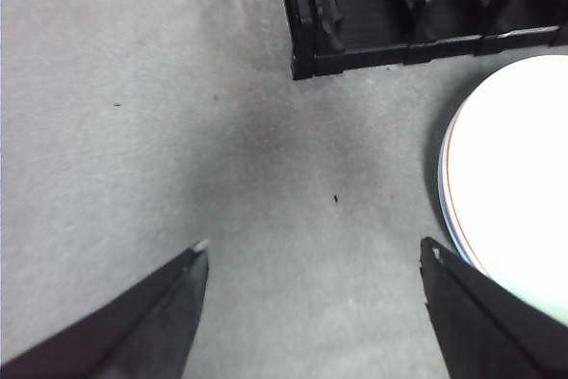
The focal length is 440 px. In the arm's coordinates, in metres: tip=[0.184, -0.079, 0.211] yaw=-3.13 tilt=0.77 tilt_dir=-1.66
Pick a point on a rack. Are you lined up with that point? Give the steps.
Rack: at (395, 0)
Where the gripper would land, going straight down: (291, 303)
Offset right in the picture ≈ 0.086 m
Offset up in the picture ≈ 0.247 m
Picture right, in the arm's axes = (cos(yaw), sin(yaw)) = (cos(-3.13), sin(-3.13)) = (-1.000, -0.012)
Picture up, in the arm's axes = (-sin(yaw), cos(yaw)) = (0.012, -1.000)
Move = offset right × picture right + offset up × picture up = 0.086 × (-1.000, -0.012) + 0.247 × (0.012, -1.000) = (-0.083, -0.248) m
Target = tip + move = (0.184, -0.079) + (-0.083, -0.248) = (0.101, -0.327) m
Distance to move = √((-0.083)² + (-0.248)²) = 0.262 m
Lined up (within 0.02 m)? 0.262 ≥ 0.02, so no
